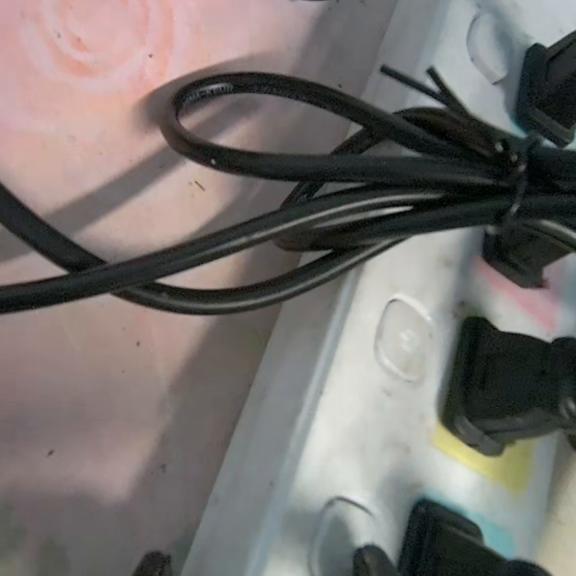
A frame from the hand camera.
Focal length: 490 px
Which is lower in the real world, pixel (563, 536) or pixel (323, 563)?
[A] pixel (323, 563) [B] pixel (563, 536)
B
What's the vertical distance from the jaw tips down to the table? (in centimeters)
1.7 cm
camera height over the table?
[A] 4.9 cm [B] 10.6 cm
B
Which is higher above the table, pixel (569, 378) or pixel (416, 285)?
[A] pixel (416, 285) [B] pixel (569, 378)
B
